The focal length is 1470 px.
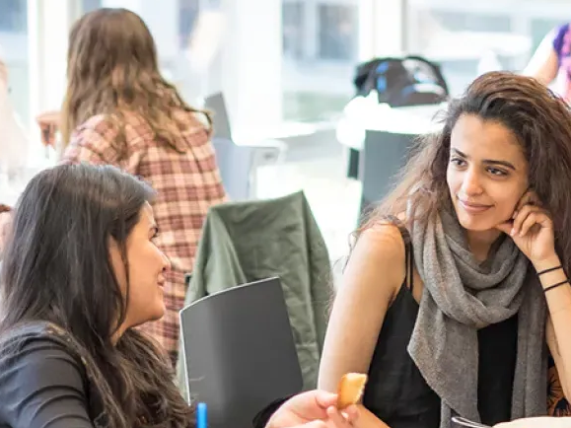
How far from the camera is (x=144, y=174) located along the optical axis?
4131 millimetres

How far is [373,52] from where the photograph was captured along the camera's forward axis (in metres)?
7.83

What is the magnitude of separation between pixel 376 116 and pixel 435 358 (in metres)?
3.42

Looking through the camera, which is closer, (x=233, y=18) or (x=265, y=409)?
(x=265, y=409)

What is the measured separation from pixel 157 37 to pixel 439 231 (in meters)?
4.60

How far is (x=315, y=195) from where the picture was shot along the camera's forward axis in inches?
313

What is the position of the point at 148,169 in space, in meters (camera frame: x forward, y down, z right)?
(4.13, -0.13, -0.38)

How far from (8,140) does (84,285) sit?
2.89m

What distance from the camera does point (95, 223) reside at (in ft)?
7.36

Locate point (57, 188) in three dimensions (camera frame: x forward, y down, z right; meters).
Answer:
(2.27, -0.04, -0.35)

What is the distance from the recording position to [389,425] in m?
2.73

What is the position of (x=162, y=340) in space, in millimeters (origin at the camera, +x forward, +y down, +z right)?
(3971, 339, -329)

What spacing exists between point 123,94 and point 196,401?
163 centimetres

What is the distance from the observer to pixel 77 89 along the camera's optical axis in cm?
431

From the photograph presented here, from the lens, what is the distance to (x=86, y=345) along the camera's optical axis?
2.22 meters

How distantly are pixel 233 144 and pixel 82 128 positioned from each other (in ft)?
3.35

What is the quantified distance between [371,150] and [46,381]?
10.1 feet

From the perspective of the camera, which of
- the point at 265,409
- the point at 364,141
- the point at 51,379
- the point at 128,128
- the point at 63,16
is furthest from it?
the point at 63,16

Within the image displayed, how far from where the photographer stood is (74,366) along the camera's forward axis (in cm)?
213

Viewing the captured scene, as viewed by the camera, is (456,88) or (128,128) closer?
(128,128)

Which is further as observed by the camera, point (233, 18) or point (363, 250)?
point (233, 18)

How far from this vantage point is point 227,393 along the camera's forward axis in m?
2.82

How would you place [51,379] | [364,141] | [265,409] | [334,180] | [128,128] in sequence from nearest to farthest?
[51,379]
[265,409]
[128,128]
[364,141]
[334,180]
